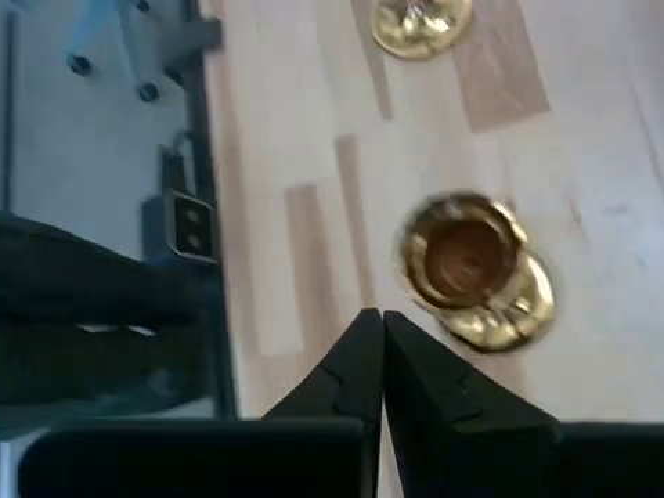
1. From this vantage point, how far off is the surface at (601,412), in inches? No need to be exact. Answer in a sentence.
Its depth is about 9 inches.
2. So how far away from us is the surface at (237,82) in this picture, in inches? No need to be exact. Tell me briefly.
Maybe 14 inches.
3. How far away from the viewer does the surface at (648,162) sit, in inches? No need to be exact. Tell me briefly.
Around 9 inches.
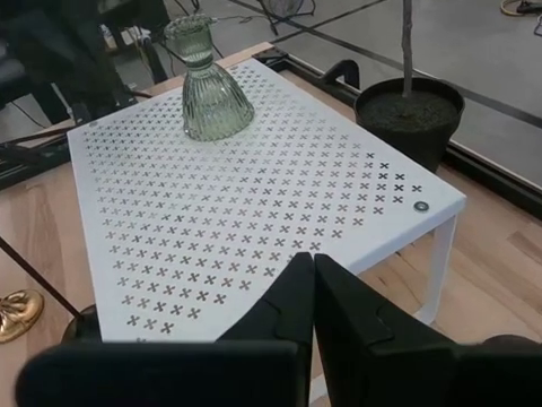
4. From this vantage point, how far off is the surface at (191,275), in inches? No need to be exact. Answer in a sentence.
Its depth is about 9 inches.
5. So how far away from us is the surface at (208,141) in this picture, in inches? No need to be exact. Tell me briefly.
Maybe 13 inches.
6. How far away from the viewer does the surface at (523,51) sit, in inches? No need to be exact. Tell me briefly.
Around 96 inches.
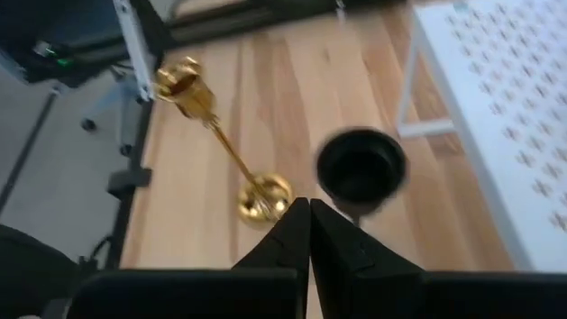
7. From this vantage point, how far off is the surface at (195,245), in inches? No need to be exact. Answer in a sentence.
Its depth is about 13 inches.
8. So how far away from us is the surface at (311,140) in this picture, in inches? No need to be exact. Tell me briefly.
Maybe 14 inches.
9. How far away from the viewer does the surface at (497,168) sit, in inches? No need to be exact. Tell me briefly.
Around 6 inches.
